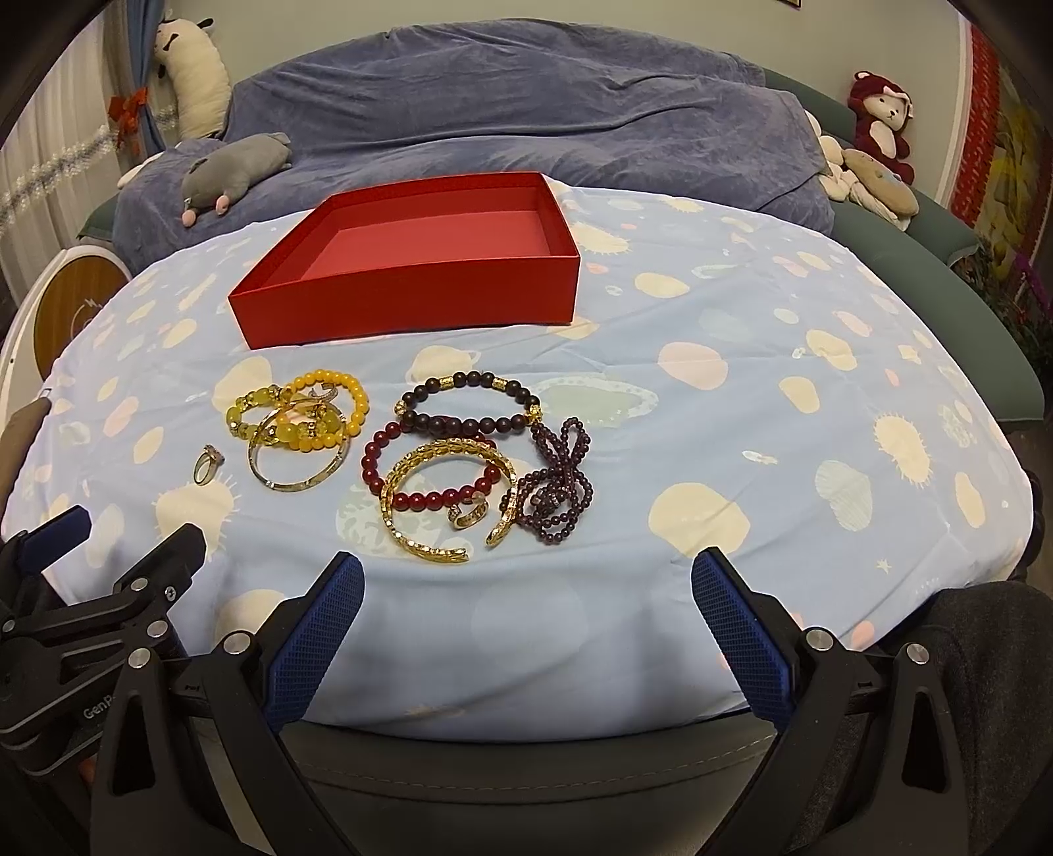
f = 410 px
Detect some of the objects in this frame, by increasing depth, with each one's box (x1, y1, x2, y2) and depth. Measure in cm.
1. gold ring: [448, 491, 489, 530]; 17.1 cm
2. red bead bracelet: [361, 421, 501, 512]; 17.4 cm
3. dark brown bead bracelet: [517, 417, 594, 545]; 17.4 cm
4. gold bangle: [379, 438, 519, 564]; 18.7 cm
5. gold ring: [193, 444, 225, 486]; 18.8 cm
6. dark brown bead bracelet: [394, 370, 541, 439]; 19.6 cm
7. red box: [229, 173, 580, 349]; 34.0 cm

